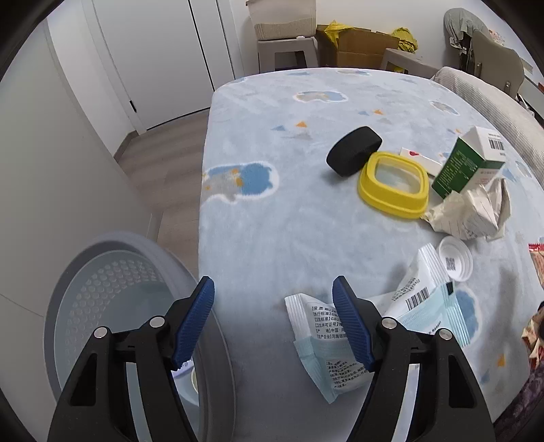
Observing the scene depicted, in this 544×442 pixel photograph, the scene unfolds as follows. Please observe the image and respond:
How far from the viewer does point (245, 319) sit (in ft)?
0.43

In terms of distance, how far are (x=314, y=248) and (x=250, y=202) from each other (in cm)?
6.9

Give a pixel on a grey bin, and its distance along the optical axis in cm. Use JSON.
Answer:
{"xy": [112, 271], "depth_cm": 19.8}

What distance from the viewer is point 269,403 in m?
0.10

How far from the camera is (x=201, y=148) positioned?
1.02 m

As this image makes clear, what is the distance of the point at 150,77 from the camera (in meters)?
0.93

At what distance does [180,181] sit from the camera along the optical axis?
90.2cm

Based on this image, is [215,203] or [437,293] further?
[215,203]

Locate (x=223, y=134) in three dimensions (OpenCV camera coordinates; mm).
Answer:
(-66, -129, 249)

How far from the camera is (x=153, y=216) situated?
74.8cm

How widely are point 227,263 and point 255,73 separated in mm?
1412

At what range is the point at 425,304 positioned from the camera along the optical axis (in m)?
0.09

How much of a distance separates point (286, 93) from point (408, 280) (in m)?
0.34

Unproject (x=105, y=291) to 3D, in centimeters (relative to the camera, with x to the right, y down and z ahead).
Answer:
(-22.5, 8.0, 20.7)

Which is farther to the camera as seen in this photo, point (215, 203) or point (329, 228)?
point (215, 203)

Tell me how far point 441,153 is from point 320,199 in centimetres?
19.8

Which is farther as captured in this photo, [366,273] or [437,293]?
[366,273]

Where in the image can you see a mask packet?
[339,346]

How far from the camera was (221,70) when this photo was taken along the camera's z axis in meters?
1.02
